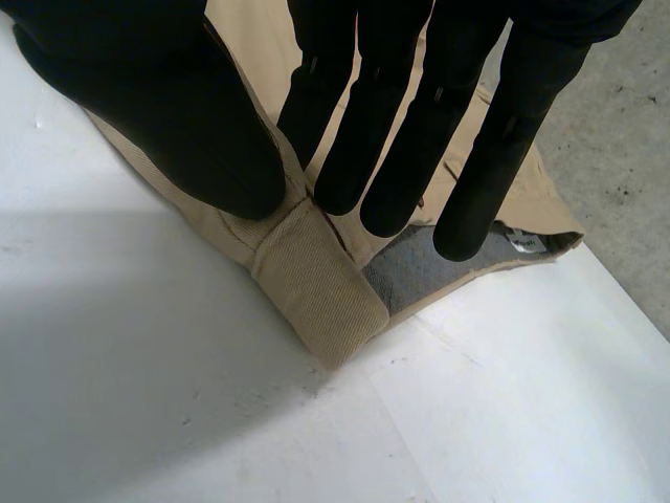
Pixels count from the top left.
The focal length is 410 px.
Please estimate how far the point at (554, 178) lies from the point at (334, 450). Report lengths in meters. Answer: 0.590 meters.
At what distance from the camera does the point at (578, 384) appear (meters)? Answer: 0.251 meters.
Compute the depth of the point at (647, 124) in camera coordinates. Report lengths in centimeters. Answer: 51.6 centimeters.
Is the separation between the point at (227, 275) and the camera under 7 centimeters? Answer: No.
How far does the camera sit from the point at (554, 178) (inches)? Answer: 23.2 inches.
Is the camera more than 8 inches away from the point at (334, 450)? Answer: No.
